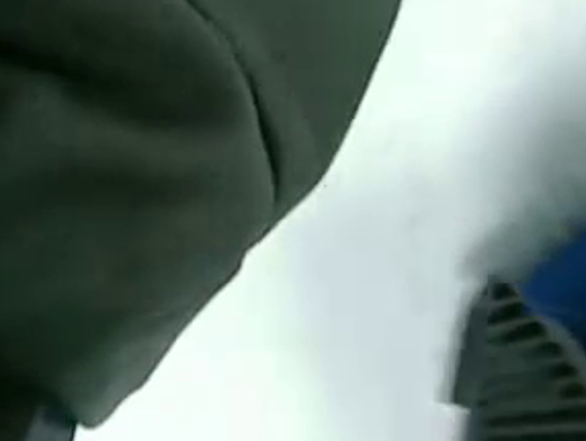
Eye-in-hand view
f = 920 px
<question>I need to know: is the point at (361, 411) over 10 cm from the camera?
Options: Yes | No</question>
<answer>Yes</answer>
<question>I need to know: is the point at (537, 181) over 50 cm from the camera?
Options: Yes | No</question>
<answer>No</answer>
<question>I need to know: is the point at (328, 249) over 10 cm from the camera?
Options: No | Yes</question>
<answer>Yes</answer>
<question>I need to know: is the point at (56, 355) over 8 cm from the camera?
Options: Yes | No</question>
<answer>Yes</answer>
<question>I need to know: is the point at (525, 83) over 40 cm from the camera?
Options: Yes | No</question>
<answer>No</answer>
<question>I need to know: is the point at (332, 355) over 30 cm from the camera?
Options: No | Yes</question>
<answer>No</answer>
